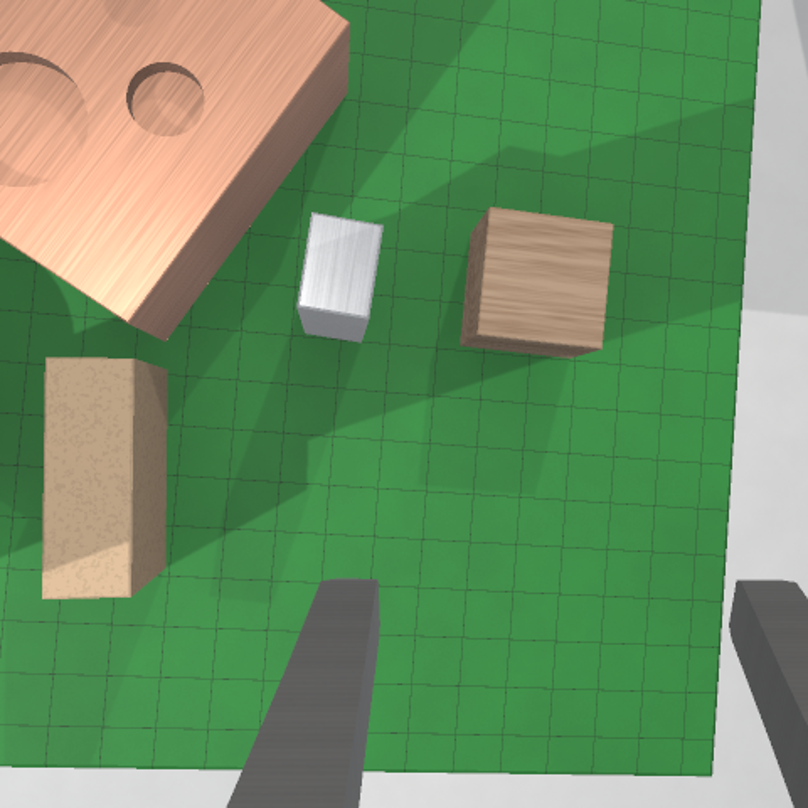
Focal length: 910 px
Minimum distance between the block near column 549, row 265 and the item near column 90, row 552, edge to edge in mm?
121 mm
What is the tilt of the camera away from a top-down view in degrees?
5 degrees
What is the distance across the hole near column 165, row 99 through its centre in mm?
26 mm
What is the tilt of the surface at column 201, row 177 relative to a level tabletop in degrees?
0 degrees
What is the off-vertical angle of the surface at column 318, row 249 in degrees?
90 degrees
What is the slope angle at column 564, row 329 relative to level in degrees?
0 degrees
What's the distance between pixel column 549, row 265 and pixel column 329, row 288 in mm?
93 mm
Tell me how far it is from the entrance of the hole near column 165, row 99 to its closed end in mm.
9 mm
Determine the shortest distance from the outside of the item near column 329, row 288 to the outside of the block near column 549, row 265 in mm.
40 mm
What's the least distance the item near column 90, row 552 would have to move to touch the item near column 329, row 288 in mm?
57 mm
